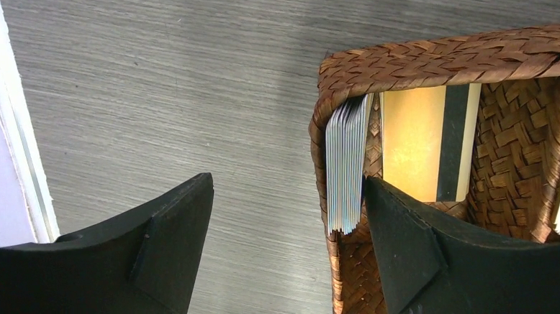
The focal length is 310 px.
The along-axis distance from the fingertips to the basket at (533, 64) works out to 0.6 cm.
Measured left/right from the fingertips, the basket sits 8.6 cm to the right.
